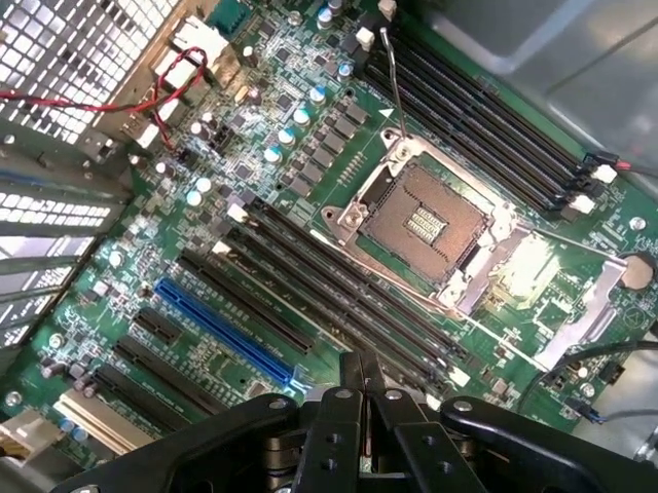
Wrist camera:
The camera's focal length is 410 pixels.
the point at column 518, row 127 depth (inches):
8.9
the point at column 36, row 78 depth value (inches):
5.9
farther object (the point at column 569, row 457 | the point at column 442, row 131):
point at column 442, row 131
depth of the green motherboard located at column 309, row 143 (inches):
9.0
